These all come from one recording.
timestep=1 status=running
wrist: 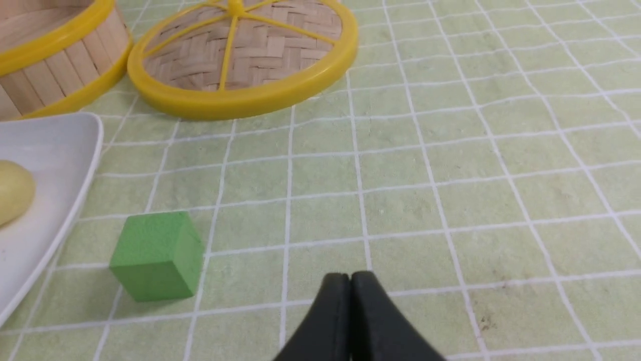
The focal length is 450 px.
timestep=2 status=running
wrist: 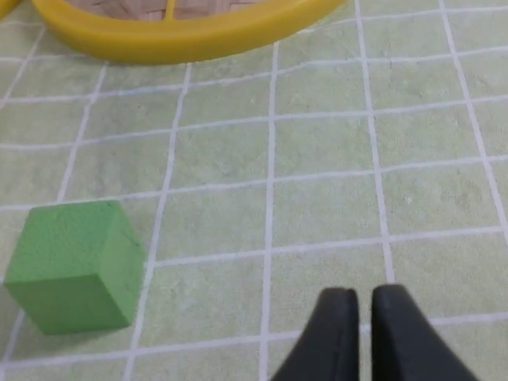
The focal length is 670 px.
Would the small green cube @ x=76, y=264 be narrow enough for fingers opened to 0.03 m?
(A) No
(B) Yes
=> A
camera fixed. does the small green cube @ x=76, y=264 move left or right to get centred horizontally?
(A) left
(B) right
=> B
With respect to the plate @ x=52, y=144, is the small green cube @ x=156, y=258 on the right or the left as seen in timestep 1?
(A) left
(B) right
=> B
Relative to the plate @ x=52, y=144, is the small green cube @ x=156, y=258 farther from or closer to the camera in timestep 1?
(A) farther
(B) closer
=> B
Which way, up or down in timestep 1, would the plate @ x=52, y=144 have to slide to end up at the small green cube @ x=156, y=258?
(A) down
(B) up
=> A
